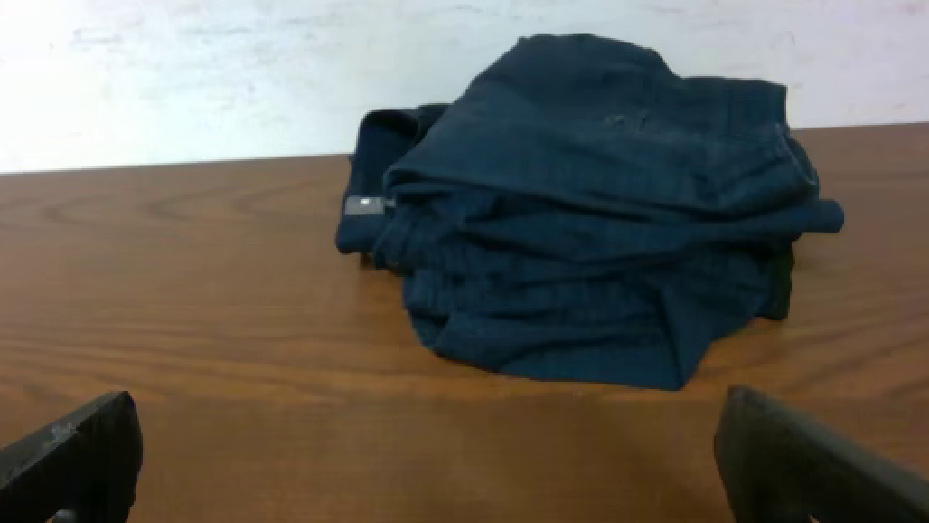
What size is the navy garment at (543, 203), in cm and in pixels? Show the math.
Real span ≈ 31.9 cm
Edge pixels: (352, 161), (792, 258)
Span in pixels = √((792 − 352)² + (258 − 161)²) = 451 px
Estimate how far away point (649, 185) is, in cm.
34.1
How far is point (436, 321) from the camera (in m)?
0.360
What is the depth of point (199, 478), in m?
0.292
